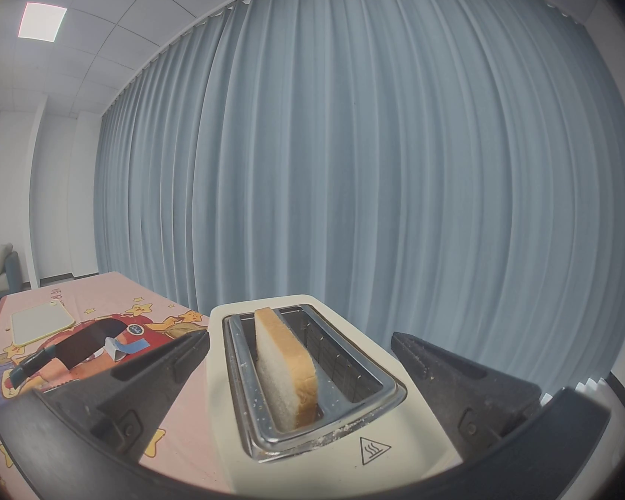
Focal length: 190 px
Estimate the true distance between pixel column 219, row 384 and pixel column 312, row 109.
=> Straight line: 36.8in.
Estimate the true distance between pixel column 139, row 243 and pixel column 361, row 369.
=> Straight line: 81.3in.
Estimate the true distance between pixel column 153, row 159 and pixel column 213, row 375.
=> Straight line: 69.9in.
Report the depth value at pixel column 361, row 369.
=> Somewhere near 4.8in.
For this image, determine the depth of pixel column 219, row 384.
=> About 3.9in from the camera.
